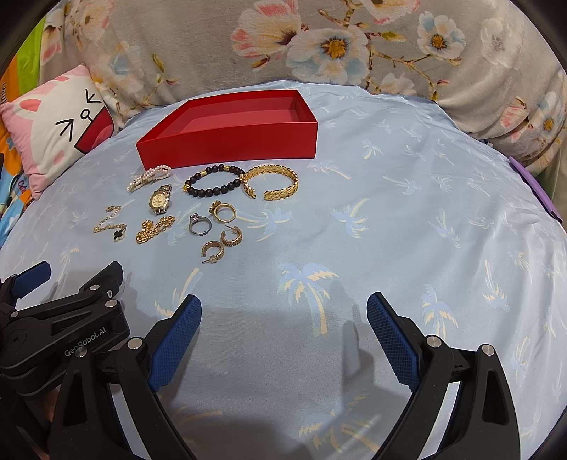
Which is closer to where the photo was taken from, pixel (108, 254) or pixel (284, 308)? Pixel (284, 308)
How far does pixel (379, 364) lie from the point of view of this shot? Use inches. ~4.2 inches
Estimate the camera's range to pixel (227, 242). Use inches. ~6.6 inches
Please verify whether the lens is less than 20 inches from pixel (239, 197). Yes
What depth would a depth sensor at the camera report for pixel (271, 148)? Use inches. ~10.0 inches
depth of pixel (466, 304)
Use inches. ~4.9 inches
Calculate the distance from pixel (108, 254) to pixel (379, 364). Use inches. ~9.4 inches
